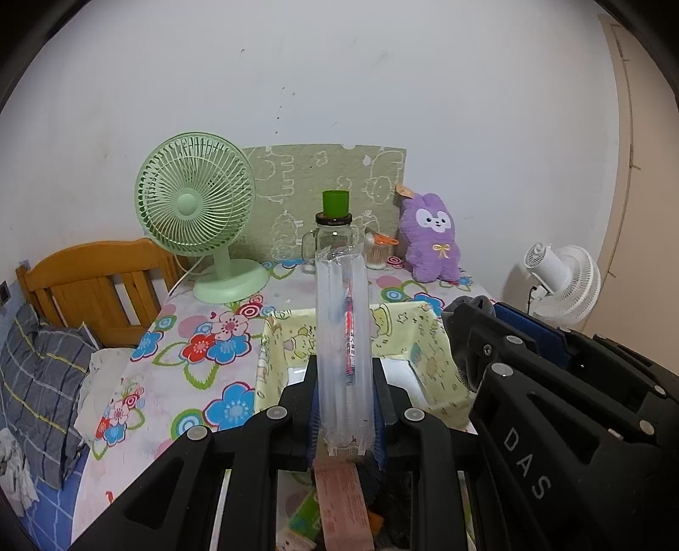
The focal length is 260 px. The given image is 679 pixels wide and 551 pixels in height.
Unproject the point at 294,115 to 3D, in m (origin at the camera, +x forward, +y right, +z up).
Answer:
(0.465, -0.104, 0.395)

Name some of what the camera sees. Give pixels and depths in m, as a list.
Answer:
- floral tablecloth (178, 381): 0.303 m
- yellow cartoon-print fabric storage box (424, 334): 0.303 m

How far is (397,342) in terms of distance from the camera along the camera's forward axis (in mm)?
328

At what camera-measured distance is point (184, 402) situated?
0.275 metres

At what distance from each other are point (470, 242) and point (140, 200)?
805 millimetres

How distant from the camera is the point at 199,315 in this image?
43.5 centimetres

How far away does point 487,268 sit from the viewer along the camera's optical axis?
2.457 feet

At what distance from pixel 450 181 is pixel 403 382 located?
0.533m

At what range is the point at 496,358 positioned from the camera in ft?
0.263

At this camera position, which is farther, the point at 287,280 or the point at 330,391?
the point at 287,280

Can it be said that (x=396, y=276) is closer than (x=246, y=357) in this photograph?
No

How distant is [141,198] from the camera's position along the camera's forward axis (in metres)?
0.311

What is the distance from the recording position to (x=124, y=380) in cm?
28.3

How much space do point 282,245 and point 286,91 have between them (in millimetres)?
376

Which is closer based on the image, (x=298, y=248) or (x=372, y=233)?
(x=372, y=233)

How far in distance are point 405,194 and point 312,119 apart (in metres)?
0.279

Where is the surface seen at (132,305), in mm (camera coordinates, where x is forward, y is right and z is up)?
(612, -646, -30)

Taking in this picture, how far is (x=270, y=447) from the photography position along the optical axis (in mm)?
62
